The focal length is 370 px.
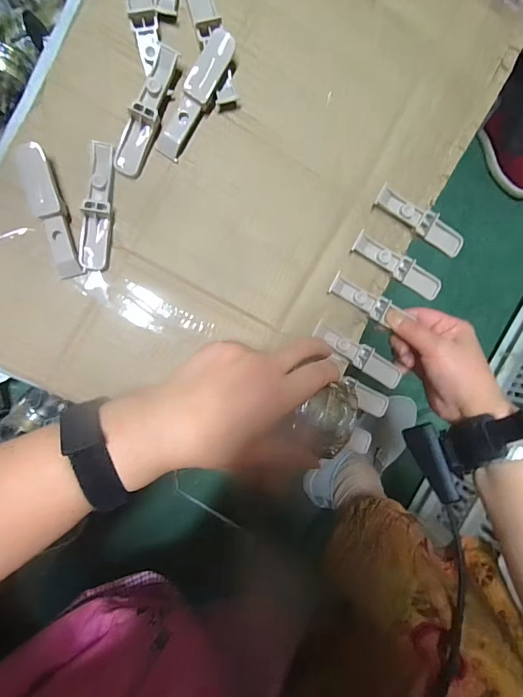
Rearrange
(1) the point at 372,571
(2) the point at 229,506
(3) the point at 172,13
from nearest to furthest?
(3) the point at 172,13 → (1) the point at 372,571 → (2) the point at 229,506

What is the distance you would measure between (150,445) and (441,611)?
272 millimetres

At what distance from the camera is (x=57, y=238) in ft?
0.975

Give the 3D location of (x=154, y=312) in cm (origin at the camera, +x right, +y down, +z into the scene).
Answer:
(-9.2, -3.2, 32.0)

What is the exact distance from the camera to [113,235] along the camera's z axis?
1.017 feet

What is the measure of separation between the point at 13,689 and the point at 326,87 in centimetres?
55.1

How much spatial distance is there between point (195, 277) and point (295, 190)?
11.6cm

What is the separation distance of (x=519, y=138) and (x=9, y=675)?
3.158 feet

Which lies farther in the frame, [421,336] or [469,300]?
[469,300]

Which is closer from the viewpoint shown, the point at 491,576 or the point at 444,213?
the point at 491,576

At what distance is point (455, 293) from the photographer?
678mm

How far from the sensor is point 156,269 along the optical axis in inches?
12.60

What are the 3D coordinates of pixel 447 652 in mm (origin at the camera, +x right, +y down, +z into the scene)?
(138, 225, 274)

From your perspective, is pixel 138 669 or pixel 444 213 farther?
pixel 444 213

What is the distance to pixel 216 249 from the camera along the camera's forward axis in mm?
323

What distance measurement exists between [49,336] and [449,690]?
395 millimetres

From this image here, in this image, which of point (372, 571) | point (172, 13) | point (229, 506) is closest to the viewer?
point (172, 13)

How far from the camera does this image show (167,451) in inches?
8.87

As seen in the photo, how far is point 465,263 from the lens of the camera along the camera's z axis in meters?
0.680

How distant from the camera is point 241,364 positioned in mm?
250

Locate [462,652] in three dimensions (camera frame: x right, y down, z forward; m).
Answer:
(0.147, 0.222, 0.270)

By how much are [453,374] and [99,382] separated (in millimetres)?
301

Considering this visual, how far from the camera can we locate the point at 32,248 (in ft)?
0.961
